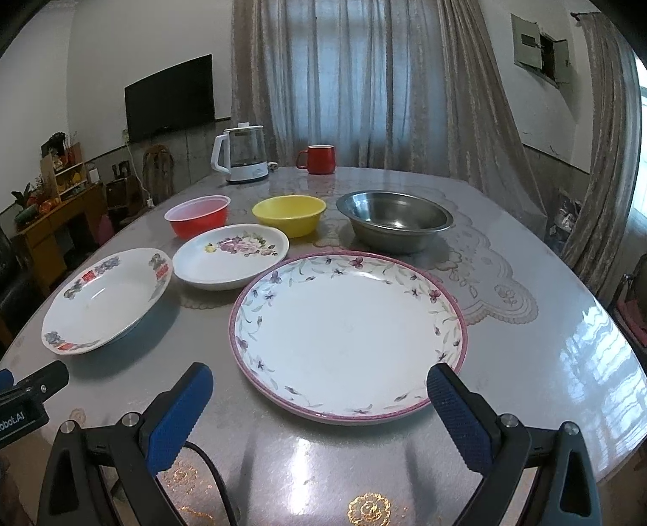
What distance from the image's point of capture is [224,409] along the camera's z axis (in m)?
0.164

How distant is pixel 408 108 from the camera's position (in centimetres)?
158.3

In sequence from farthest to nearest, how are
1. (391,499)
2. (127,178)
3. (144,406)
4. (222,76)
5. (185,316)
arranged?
1. (127,178)
2. (222,76)
3. (185,316)
4. (144,406)
5. (391,499)

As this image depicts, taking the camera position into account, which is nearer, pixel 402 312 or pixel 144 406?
pixel 144 406

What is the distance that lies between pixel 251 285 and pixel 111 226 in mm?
2809

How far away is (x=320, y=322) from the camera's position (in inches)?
9.50

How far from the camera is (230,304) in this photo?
26.8cm

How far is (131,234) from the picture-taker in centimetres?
45.5

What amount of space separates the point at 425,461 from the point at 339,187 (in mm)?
627

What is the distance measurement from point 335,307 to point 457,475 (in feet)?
0.627

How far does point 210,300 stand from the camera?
0.898ft

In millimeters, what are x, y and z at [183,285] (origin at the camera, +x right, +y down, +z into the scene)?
(-177, 25, 296)

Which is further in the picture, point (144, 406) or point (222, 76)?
point (222, 76)

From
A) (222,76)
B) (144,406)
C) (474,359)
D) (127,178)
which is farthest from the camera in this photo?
(127,178)

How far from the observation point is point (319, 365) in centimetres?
19.9

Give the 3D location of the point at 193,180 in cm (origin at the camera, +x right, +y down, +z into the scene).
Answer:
(-116.2, -76.9, 208.0)

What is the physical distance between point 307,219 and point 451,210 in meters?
0.365

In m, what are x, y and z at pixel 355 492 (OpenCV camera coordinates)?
(0.021, 0.140, 0.114)

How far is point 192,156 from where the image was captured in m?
1.973

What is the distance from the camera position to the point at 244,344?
197mm

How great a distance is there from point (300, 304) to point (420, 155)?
71.84 inches

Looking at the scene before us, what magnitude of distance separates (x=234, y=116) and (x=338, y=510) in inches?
86.12

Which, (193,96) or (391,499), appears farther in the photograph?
(193,96)
